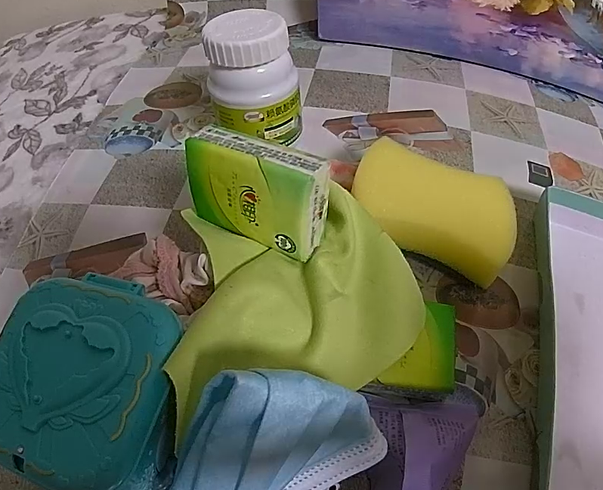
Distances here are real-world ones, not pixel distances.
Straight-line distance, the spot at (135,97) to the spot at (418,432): 14.4in.
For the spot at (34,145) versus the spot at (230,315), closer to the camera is the spot at (230,315).
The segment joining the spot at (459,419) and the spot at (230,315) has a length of 4.8in.
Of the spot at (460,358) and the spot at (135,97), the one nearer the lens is the spot at (460,358).
